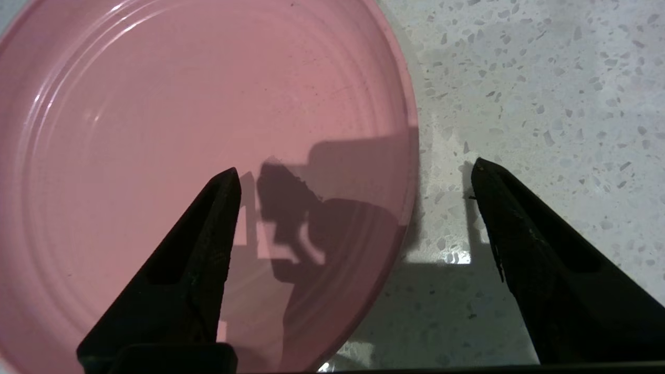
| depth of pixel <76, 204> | 16.7 cm. |
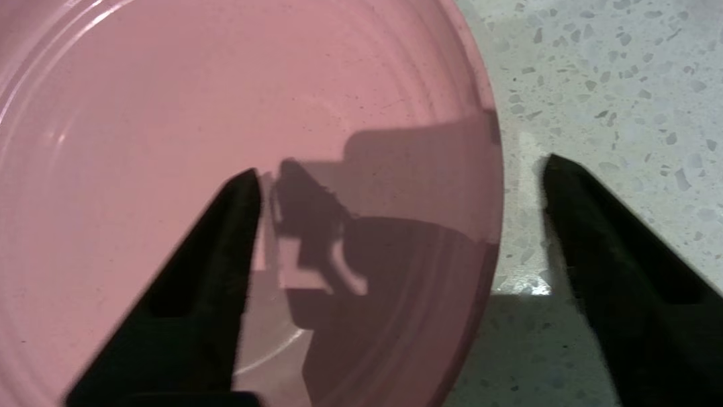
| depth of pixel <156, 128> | 15.8 cm. |
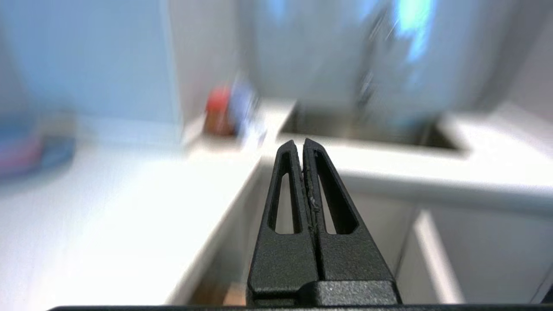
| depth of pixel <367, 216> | 64.6 cm. |
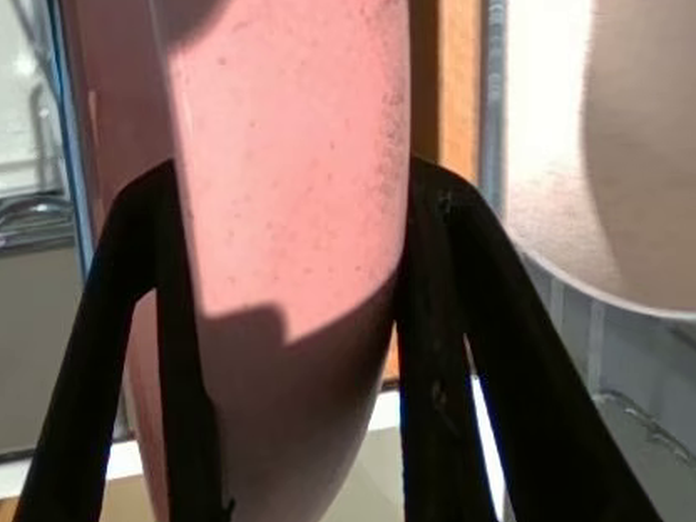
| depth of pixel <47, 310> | 33.6 cm. |
